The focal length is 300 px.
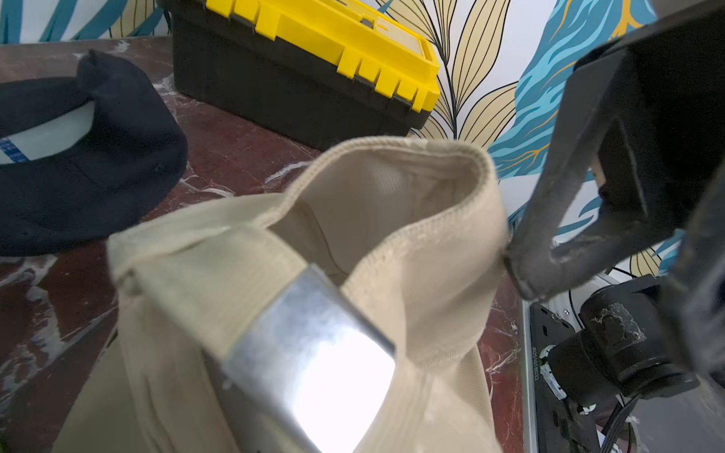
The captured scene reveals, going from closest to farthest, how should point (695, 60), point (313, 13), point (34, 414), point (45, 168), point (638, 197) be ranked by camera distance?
point (695, 60) → point (638, 197) → point (34, 414) → point (45, 168) → point (313, 13)

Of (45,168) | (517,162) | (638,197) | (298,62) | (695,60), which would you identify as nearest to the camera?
(695,60)

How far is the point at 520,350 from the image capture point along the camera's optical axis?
37.2 cm

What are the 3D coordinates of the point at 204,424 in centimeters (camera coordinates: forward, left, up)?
(9.4, 4.7, -5.6)

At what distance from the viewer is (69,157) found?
256 mm

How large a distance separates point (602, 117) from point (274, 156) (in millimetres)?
394

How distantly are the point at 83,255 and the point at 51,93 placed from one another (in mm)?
142

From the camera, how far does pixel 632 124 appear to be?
96 millimetres

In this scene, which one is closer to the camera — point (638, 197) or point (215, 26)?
point (638, 197)

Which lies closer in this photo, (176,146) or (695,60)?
(695,60)

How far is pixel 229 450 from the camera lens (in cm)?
7.9

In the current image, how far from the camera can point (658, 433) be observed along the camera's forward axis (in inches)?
14.32

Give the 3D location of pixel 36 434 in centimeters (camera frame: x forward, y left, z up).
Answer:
(18.2, 18.6, -11.1)

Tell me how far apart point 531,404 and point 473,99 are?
44.3 centimetres

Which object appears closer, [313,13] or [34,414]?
[34,414]

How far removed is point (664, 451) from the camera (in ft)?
1.15

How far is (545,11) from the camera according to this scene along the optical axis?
1.384ft

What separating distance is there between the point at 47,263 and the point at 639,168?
36.6 centimetres

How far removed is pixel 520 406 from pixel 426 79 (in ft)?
1.27

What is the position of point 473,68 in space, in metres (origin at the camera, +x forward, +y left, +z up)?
(0.496, -0.193, 0.255)

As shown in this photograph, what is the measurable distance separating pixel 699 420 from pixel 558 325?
0.789 ft

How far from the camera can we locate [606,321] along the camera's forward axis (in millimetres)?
276

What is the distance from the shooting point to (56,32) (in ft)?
1.40
